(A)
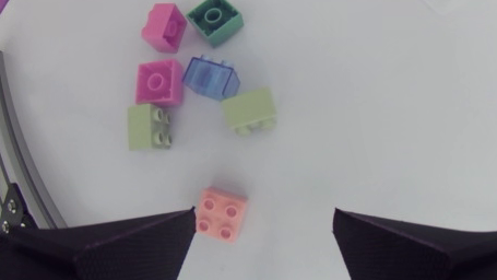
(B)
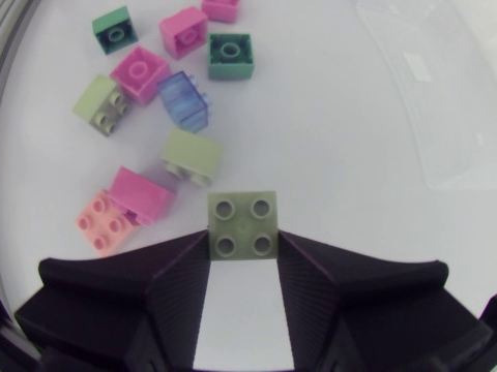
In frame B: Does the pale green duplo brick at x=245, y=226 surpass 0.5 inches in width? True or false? true
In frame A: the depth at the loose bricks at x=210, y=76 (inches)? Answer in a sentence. It's roughly 6.1 inches from the lens.
